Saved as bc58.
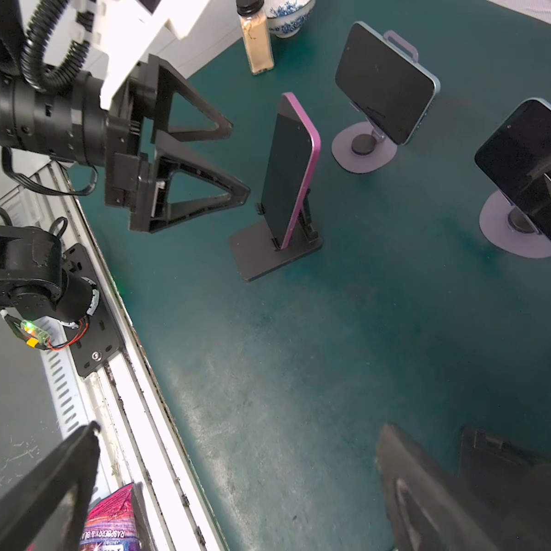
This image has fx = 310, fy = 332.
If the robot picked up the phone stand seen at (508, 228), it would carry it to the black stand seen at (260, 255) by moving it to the left in the frame.
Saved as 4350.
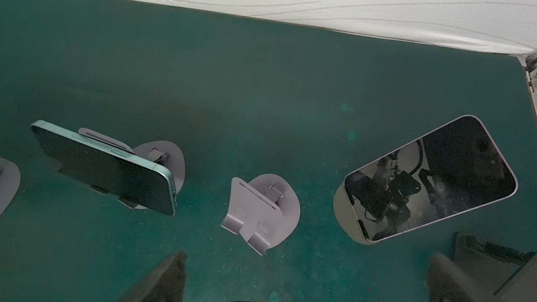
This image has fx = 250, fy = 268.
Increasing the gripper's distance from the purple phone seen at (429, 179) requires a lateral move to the left.
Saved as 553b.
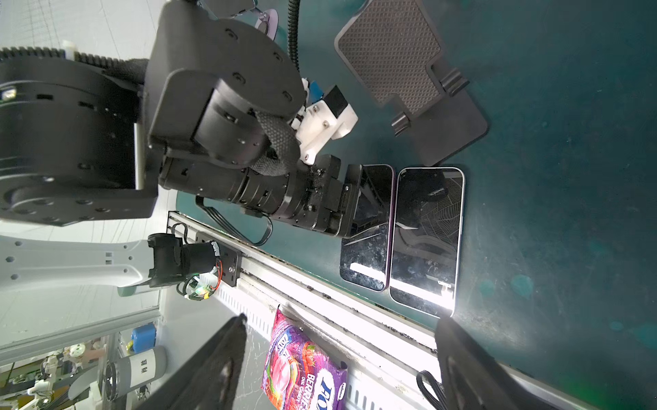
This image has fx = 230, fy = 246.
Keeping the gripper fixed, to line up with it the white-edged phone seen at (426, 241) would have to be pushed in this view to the left.
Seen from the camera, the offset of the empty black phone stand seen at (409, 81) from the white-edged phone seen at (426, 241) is 4 cm to the left, 14 cm up and 5 cm back.
